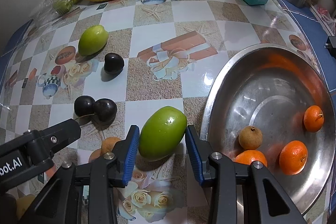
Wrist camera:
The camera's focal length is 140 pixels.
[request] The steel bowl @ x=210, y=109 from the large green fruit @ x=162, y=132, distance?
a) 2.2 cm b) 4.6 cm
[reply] b
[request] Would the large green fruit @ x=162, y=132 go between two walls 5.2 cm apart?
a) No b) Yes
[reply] b
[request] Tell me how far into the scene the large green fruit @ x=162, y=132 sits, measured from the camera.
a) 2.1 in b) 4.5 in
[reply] b
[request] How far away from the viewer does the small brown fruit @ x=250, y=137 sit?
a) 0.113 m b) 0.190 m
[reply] a
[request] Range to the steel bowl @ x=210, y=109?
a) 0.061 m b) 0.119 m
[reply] b
